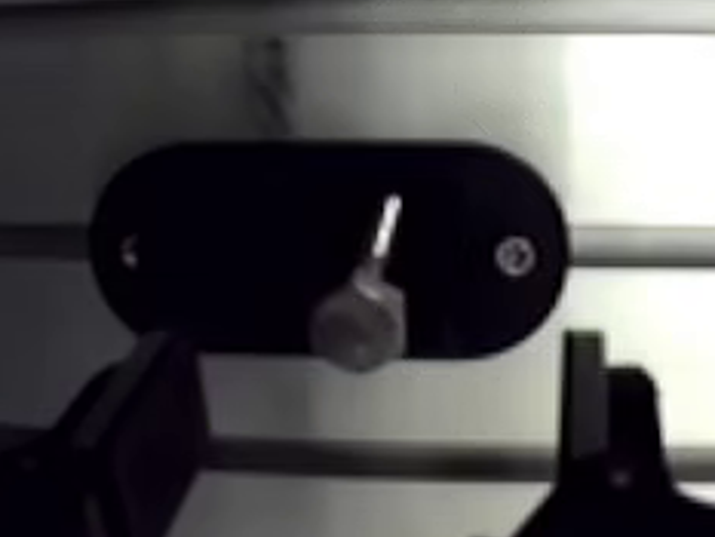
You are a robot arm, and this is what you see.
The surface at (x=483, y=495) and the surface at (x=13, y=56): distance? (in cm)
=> 15 cm.
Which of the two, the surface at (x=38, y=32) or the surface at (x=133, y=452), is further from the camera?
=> The surface at (x=38, y=32).
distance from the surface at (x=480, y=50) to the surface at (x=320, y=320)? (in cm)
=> 7 cm.
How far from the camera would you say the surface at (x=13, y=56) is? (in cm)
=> 26 cm.
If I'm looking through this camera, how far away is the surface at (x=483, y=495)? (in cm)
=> 26 cm.
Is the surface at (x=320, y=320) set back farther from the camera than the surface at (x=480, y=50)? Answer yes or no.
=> No.
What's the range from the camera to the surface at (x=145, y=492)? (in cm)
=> 16 cm.
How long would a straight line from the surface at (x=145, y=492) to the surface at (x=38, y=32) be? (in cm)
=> 14 cm.
